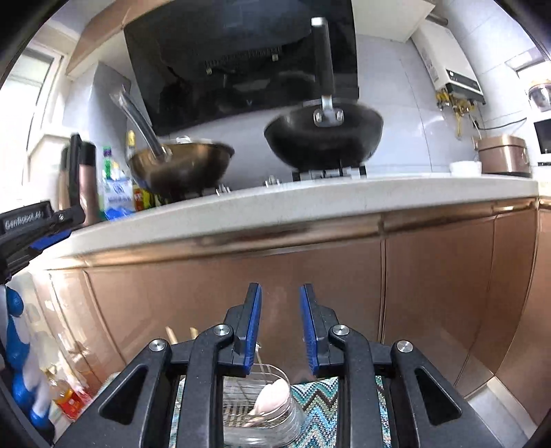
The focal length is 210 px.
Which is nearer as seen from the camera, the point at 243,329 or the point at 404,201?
the point at 243,329

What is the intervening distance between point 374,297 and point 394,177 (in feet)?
0.594

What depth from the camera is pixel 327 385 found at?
28.1 centimetres

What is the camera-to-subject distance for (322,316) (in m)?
0.089

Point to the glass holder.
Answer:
[265,407]

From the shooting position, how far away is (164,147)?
0.393m

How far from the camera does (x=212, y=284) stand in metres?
0.298

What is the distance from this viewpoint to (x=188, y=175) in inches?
19.56

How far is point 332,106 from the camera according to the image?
0.357 m

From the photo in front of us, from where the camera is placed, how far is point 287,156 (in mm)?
514

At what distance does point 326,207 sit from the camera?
0.883ft

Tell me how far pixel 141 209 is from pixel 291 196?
24.21 inches

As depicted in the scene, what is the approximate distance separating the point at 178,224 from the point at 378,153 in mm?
829

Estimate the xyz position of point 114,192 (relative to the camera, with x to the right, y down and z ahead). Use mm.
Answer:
(-516, -132, 503)

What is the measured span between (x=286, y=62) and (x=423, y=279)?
0.802 m

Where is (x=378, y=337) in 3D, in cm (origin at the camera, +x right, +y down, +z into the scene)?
(17.1, 17.9, 30.9)

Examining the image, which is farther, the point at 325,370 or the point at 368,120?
the point at 368,120
